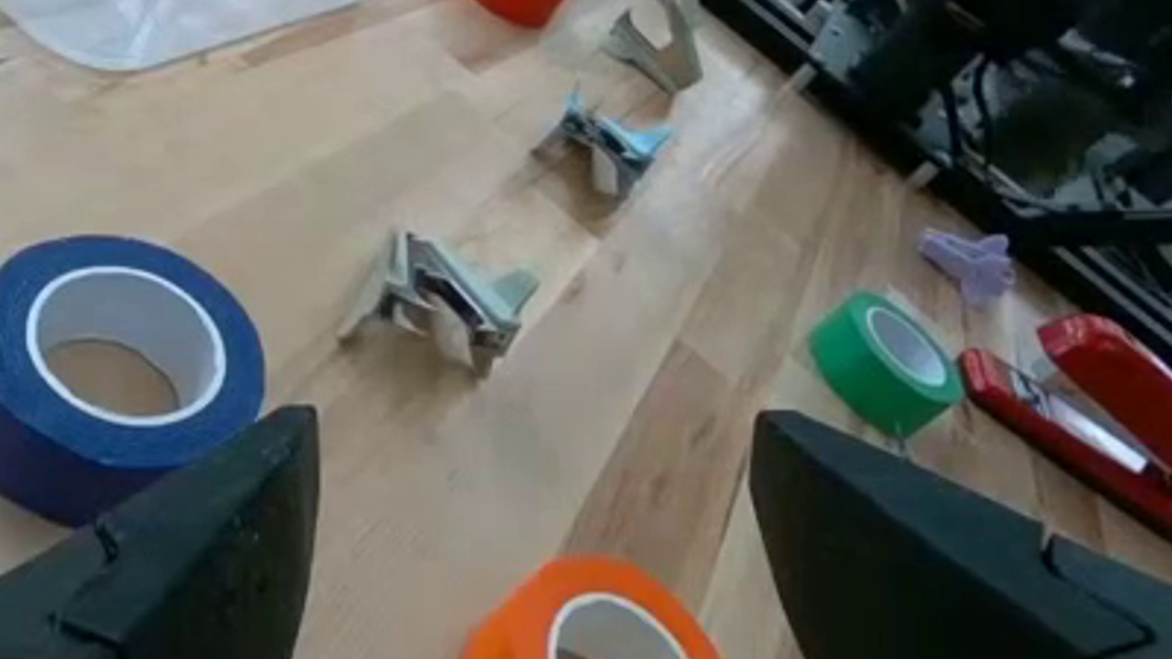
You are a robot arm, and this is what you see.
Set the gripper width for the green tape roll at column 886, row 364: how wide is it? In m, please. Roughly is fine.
0.06 m.
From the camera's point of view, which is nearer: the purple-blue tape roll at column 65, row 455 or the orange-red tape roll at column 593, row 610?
The purple-blue tape roll.
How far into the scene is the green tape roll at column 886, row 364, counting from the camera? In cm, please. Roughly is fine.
39 cm.
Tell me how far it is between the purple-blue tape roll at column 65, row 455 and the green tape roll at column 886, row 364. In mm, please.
329 mm.
